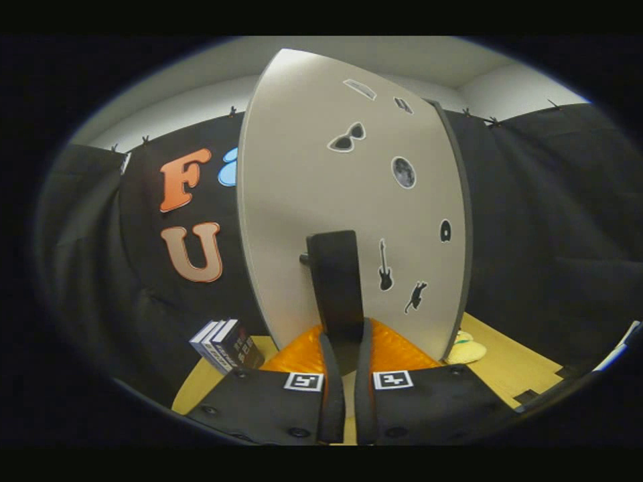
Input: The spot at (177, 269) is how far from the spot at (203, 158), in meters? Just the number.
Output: 0.552
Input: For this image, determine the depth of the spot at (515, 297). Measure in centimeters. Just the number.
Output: 83.0
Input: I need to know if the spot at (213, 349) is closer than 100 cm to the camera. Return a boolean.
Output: true
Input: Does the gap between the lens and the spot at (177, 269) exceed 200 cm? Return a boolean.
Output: false
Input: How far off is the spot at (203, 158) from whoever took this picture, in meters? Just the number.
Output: 0.808
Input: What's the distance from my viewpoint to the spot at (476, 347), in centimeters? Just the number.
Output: 47.1
